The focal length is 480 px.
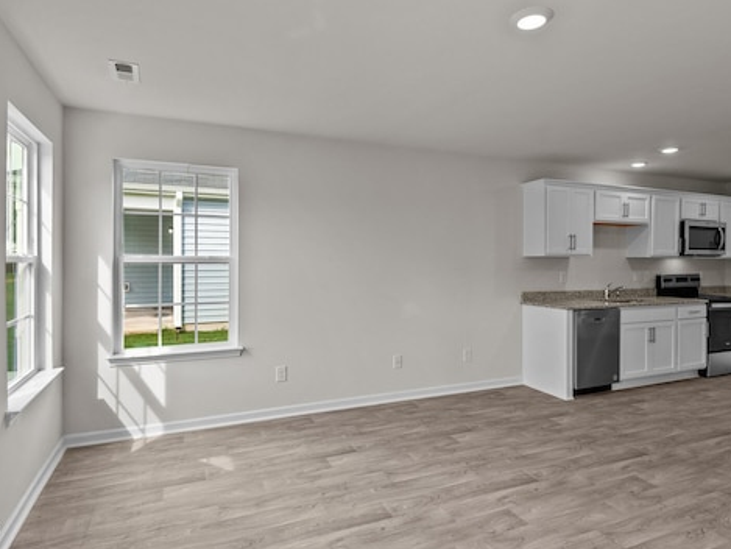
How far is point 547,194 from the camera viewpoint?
16.0ft

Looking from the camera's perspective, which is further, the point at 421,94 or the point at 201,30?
the point at 421,94

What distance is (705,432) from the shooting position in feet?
12.0

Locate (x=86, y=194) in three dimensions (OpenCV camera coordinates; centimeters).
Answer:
(-202, -58, 354)

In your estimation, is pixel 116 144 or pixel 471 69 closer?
pixel 471 69

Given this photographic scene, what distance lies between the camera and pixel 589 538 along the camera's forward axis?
2.27 meters

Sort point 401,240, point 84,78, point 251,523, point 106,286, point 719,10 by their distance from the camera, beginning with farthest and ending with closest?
point 401,240 → point 106,286 → point 84,78 → point 251,523 → point 719,10

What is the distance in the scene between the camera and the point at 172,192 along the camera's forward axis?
3.90m

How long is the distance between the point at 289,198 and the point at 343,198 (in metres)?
0.51

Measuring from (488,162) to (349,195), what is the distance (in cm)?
162

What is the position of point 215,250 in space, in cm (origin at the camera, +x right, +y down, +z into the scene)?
(-122, -20, 397)

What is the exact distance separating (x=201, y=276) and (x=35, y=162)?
138 cm

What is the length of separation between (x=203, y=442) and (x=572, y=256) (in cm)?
416

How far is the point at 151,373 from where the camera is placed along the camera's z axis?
3.74 m

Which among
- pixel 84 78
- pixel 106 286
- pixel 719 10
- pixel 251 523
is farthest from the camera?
pixel 106 286

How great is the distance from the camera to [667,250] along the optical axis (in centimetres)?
559

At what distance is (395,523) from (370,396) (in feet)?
6.66

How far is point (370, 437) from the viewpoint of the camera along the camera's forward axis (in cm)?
366

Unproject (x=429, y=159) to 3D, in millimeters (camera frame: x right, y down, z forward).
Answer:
(635, -1128, 4698)

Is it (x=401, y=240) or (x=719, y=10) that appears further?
(x=401, y=240)

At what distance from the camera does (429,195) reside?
471 cm

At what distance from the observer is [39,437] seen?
2.92 metres

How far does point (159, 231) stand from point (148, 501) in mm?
1968
